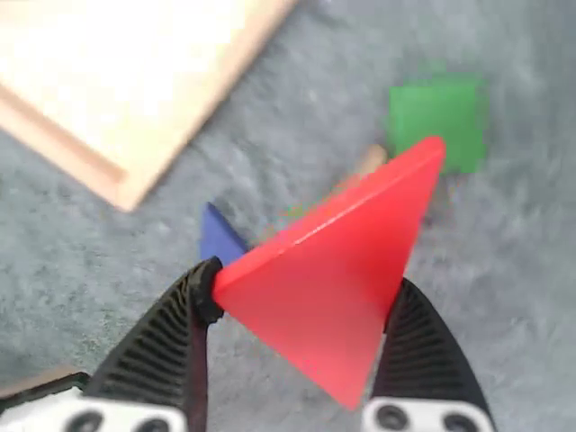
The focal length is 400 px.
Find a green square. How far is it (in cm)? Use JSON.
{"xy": [438, 121], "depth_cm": 16.7}
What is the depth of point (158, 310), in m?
0.103
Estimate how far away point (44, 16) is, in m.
0.155
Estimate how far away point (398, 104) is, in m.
0.164
